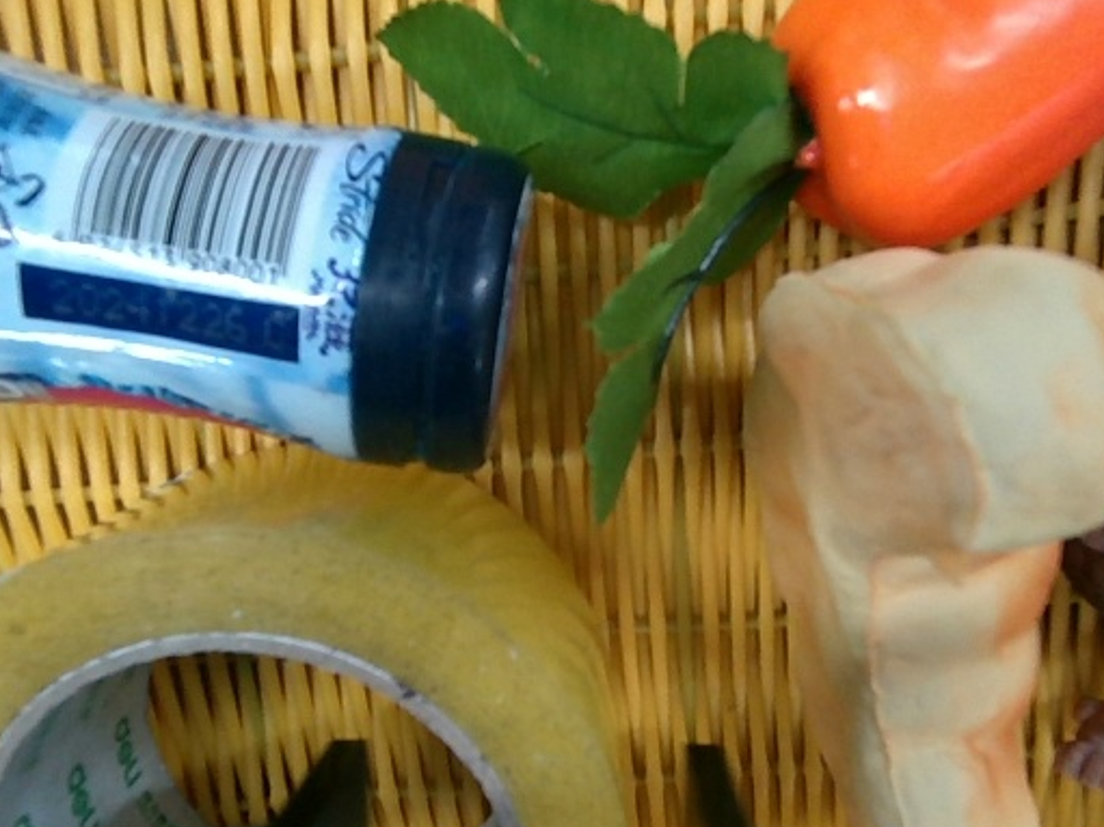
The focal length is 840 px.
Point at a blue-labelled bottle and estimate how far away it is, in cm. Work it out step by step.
Location: (173, 262)
Endpoints: (169, 409), (216, 117)
Apparent size = sqrt((216 - 169)^2 + (409 - 117)^2) = 296 px
Physical size: about 3.9 cm
Depth = focal length * physical size / apparent size = 840 * 3.9 / 296 = 11.1 cm
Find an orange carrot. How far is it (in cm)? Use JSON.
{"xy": [968, 89], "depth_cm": 10.9}
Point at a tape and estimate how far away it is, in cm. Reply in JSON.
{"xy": [322, 586], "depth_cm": 11.0}
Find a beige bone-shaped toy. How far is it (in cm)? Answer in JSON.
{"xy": [927, 521], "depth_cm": 8.3}
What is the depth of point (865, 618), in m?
0.114
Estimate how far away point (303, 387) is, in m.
0.108
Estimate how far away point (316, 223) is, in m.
0.102
